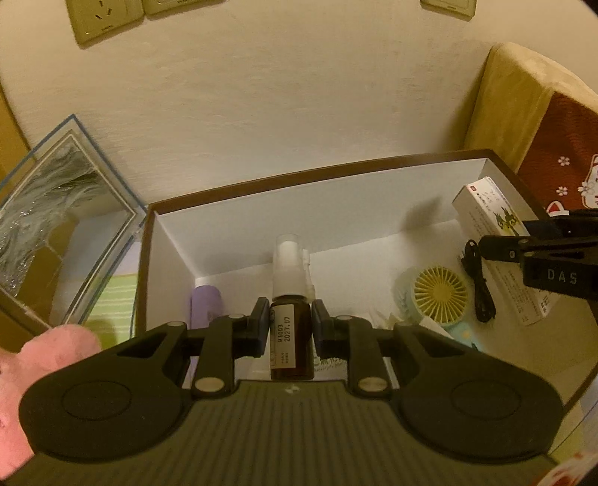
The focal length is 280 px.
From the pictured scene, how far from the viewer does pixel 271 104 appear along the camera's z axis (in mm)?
301

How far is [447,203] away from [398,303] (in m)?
0.134

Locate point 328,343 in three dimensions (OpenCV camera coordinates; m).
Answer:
(0.014, 0.039, 0.097)

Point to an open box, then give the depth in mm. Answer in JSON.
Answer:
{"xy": [299, 175], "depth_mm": 218}

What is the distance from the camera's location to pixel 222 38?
22.8cm

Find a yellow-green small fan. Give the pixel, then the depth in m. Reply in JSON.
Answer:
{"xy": [441, 295], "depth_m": 0.231}

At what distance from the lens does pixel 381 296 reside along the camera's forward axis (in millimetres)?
272

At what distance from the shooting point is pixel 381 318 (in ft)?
0.847

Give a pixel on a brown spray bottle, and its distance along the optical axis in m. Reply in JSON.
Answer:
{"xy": [290, 336], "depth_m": 0.124}

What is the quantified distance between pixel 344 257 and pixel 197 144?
0.224 m

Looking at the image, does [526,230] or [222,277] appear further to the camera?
[222,277]

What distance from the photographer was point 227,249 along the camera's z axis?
265 millimetres

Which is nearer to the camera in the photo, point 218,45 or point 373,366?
point 373,366

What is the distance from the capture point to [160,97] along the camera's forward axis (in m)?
0.262

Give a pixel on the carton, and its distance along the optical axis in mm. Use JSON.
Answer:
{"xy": [493, 221], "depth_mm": 175}

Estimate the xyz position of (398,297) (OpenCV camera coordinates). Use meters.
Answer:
(0.110, 0.062, 0.270)

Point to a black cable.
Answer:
(480, 288)

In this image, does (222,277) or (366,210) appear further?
(222,277)

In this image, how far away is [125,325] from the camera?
0.258 metres

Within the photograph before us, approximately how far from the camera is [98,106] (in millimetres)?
243

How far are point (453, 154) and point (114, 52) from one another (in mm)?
368

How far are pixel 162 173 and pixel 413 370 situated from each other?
0.365 meters
